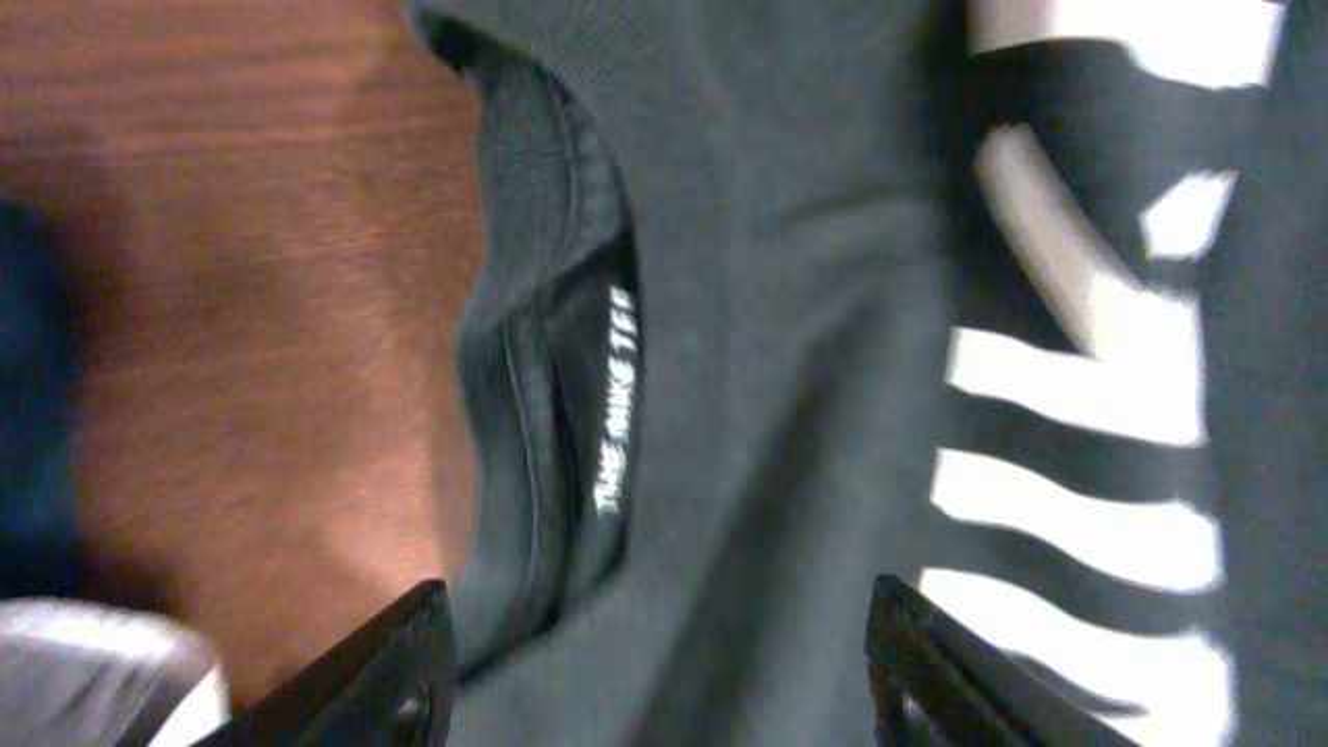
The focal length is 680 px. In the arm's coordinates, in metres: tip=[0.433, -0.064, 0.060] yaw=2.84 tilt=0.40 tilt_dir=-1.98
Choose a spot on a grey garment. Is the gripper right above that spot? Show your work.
Grey garment: pixel (113, 681)
Going straight down, the gripper lands at: (649, 494)
Error right in the picture ≈ -0.106 m
Error up in the picture ≈ -0.030 m
Picture right, in the arm's axes = (cos(yaw), sin(yaw)) = (cos(2.84), sin(2.84)) = (-0.955, 0.297)
Picture up, in the arm's axes = (-sin(yaw), cos(yaw)) = (-0.297, -0.955)
Move = error right × picture right + error up × picture up = -0.106 × (-0.955, 0.297) + (-0.030) × (-0.297, -0.955) = (0.110, -0.003) m
Target = tip + move = (0.433, -0.064) + (0.110, -0.003) = (0.543, -0.067) m
Distance to move = √(0.110² + (-0.003)²) = 0.110 m
Lined up (within 0.02 m)? 0.110 ≥ 0.02, so no
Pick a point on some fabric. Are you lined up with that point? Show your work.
Fabric: pixel (928, 179)
Going straight down, the gripper lands at: (649, 494)
Error right in the picture ≈ 0.069 m
Error up in the picture ≈ 0.079 m
Picture right, in the arm's axes = (cos(yaw), sin(yaw)) = (cos(2.84), sin(2.84)) = (-0.955, 0.297)
Picture up, in the arm's axes = (-sin(yaw), cos(yaw)) = (-0.297, -0.955)
Move = error right × picture right + error up × picture up = 0.069 × (-0.955, 0.297) + 0.079 × (-0.297, -0.955) = (-0.089, -0.055) m
Target = tip + move = (0.433, -0.064) + (-0.089, -0.055) = (0.344, -0.119) m
Distance to move = √((-0.089)² + (-0.055)²) = 0.105 m
Lined up (within 0.02 m)? 0.105 ≥ 0.02, so no
